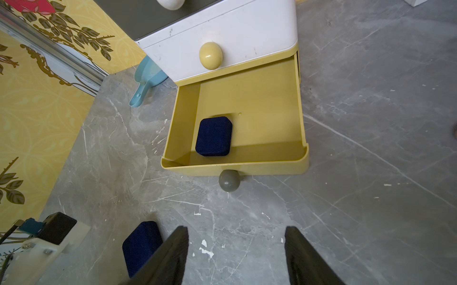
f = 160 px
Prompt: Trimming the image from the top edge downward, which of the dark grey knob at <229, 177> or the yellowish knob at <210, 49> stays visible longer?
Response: the dark grey knob

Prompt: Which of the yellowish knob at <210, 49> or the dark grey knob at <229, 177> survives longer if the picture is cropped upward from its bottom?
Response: the yellowish knob

